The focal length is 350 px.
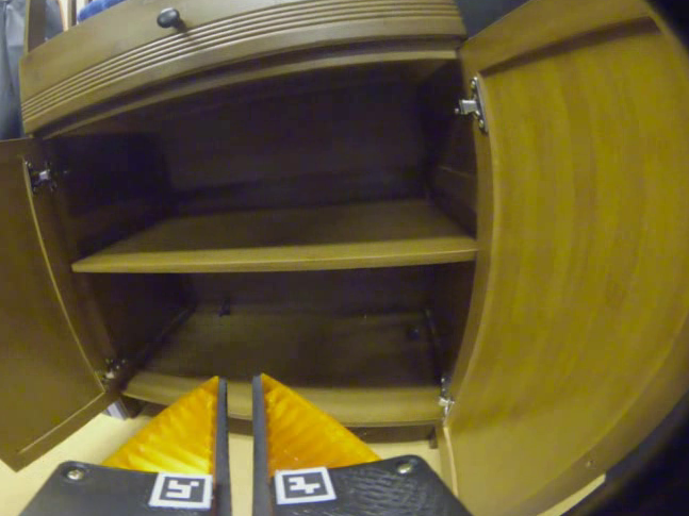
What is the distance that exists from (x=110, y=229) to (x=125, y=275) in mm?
98

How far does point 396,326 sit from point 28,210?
67.3 cm

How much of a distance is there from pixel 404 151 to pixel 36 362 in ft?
2.215

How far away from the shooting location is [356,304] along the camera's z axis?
28.96 inches

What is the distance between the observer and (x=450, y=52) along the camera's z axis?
249 millimetres

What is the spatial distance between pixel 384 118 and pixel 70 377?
68.6cm

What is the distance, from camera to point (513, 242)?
262 millimetres

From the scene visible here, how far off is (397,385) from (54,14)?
93.2 centimetres

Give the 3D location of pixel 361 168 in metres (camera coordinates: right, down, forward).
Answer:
(0.036, -0.176, 0.588)

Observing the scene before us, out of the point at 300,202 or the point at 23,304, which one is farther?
the point at 300,202

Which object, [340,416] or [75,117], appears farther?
[340,416]

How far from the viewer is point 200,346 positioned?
0.604 meters

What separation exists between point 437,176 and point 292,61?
1.011 ft

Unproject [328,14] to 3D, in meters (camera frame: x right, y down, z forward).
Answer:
(0.009, -0.243, 0.233)

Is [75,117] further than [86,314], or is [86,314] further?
[86,314]

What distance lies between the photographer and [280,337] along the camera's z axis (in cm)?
65.0

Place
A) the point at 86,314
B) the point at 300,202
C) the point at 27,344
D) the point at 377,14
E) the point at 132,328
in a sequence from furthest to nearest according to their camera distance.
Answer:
the point at 300,202
the point at 132,328
the point at 86,314
the point at 27,344
the point at 377,14

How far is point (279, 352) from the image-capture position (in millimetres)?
604

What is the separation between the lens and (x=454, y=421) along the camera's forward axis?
0.377 metres

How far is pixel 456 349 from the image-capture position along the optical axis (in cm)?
42.7

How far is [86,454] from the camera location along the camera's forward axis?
1.280 feet

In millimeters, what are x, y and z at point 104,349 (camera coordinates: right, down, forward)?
(-359, 175, 417)

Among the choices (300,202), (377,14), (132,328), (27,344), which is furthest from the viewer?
(300,202)
